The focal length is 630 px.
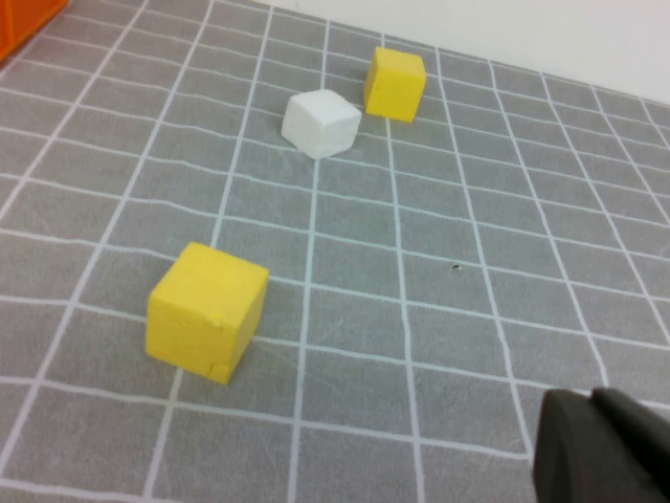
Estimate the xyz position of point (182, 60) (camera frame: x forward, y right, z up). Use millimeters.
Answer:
(456, -107, 146)

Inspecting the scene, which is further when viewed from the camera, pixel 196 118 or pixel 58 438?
pixel 196 118

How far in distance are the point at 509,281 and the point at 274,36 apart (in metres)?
0.299

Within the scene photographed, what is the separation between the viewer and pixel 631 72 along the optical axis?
1.970ft

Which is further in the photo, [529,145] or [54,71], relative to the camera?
[529,145]

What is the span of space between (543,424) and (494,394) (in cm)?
18.0

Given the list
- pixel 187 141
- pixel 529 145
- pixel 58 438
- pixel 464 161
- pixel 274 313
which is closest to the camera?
pixel 58 438

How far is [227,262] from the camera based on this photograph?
25.7cm

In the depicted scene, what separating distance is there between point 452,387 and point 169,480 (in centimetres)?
12.9

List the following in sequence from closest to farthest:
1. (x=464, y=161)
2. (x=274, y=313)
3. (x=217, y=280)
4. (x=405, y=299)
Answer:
(x=217, y=280)
(x=274, y=313)
(x=405, y=299)
(x=464, y=161)

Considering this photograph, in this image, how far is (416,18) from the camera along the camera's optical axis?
1.891 feet

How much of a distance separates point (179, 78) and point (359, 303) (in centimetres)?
22.5

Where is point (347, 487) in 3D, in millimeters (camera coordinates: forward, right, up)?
(237, 5, -82)

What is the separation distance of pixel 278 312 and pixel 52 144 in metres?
0.165

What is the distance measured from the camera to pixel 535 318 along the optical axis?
0.335 meters

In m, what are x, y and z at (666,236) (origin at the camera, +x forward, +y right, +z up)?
(0.430, 0.224, 0.020)

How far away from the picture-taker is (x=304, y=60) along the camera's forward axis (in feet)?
1.652

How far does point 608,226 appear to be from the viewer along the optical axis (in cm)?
42.2

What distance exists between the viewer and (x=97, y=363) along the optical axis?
25.1cm

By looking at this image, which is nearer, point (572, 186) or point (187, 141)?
point (187, 141)

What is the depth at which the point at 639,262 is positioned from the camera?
39.8cm

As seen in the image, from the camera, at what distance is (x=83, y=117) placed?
14.77 inches
